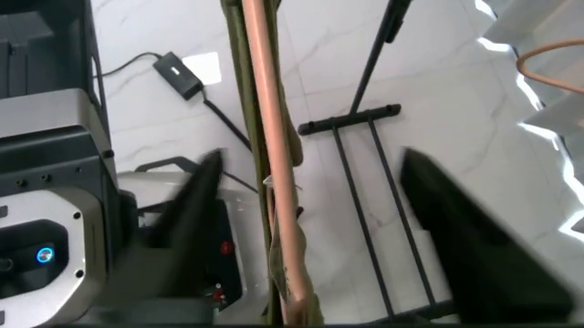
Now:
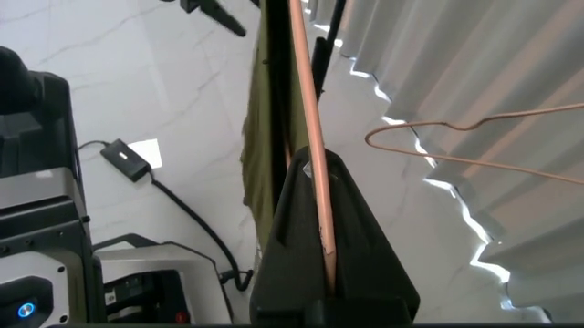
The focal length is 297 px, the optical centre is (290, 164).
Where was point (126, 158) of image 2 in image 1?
[178, 73]
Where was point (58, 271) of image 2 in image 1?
[74, 217]
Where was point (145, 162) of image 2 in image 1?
[197, 79]
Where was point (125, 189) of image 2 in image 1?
[177, 108]
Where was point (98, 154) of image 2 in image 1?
[150, 67]
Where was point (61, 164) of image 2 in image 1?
[75, 84]
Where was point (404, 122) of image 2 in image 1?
[509, 47]
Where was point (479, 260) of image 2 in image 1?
[572, 228]
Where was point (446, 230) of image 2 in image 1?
[535, 189]
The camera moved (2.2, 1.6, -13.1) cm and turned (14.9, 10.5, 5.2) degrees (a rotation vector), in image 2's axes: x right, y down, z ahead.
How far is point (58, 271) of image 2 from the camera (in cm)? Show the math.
Same point in image 1: (74, 217)
Lens distortion: small
Corrected for the turn = (74, 217) rotated by (-14.9, -10.5, -5.2) degrees = (-43, 351)
Shift in x = -43 - 58 = -101 px
Pixels from centre = -43 - 290 = -333 px
Depth = (focal length × move right - pixels from centre × move ahead) / shift = (297 × 2.2 - (-333) × (-13.1)) / (-101) = (653.4 - 4362.3) / (-101) = -3708.9 / (-101) = 36.7 cm
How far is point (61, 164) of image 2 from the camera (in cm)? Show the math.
Same point in image 1: (75, 84)
Lens distortion: small
Corrected for the turn = (75, 84) rotated by (-14.9, -10.5, -5.2) degrees = (-17, 182)
Shift in x = -17 - 61 = -78 px
Pixels from centre = -17 - 290 = -307 px
Depth = (focal length × move right - pixels from centre × move ahead) / shift = (297 × 2.2 - (-307) × (-13.1)) / (-78) = (653.4 - 4021.7) / (-78) = -3368.3 / (-78) = 43.2 cm
